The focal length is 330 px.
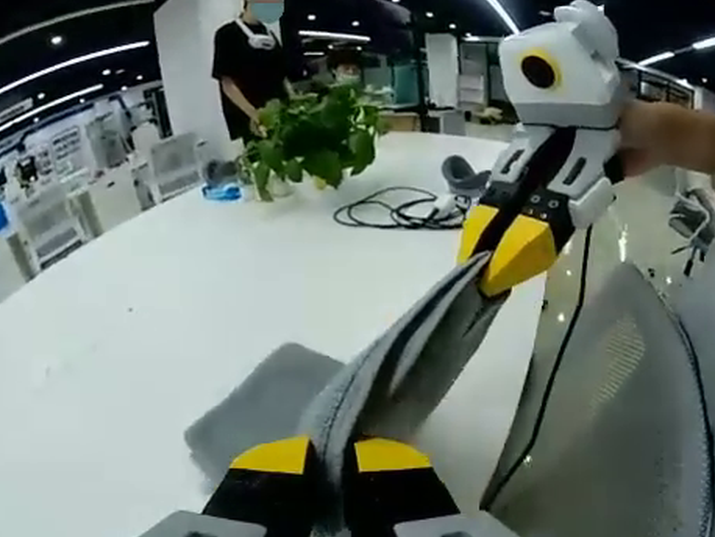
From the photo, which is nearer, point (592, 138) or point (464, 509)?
point (592, 138)

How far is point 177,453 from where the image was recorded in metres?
0.270

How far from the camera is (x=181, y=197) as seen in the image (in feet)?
3.470

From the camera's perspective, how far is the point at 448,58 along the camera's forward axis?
5173 millimetres

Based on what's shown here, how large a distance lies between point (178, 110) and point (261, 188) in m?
3.543

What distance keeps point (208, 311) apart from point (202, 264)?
17.3 centimetres

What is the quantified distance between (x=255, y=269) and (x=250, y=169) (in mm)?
346

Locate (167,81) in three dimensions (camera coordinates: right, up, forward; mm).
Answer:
(-2293, 2339, 3113)

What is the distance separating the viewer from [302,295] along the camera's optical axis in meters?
0.500

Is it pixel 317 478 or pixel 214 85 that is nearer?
pixel 317 478

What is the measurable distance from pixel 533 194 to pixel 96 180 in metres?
2.978

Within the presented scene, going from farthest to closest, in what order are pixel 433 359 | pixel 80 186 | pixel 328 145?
1. pixel 80 186
2. pixel 328 145
3. pixel 433 359

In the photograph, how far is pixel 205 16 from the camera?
2431mm

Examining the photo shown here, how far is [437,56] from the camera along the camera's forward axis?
5222 millimetres

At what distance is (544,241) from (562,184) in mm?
39

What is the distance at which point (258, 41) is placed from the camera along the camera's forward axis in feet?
4.554

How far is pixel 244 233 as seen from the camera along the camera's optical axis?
0.720 m

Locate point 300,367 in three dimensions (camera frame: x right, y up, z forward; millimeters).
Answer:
(-67, -116, 373)

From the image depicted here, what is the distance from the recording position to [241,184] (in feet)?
2.945

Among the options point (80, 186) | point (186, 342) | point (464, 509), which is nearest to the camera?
point (464, 509)

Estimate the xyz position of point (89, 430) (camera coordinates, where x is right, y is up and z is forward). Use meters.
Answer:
(-0.339, -0.200, 0.278)

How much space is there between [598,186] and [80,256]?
3.711 ft

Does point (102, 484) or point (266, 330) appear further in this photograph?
point (266, 330)
